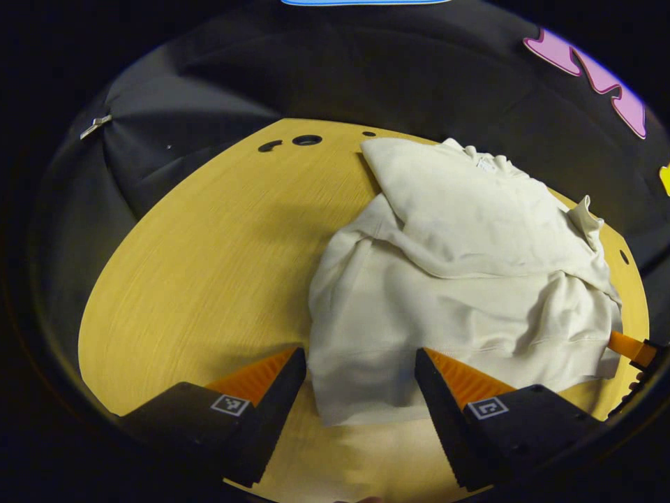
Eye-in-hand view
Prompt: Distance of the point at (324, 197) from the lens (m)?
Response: 0.258 meters.

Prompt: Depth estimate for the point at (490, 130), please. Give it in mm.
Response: 287 millimeters.

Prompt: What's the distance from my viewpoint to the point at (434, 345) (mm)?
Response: 140 millimeters.

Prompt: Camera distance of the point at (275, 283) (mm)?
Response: 190 millimeters.

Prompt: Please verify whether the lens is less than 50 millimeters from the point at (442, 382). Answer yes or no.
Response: No.

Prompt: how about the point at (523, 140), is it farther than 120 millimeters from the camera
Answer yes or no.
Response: Yes.

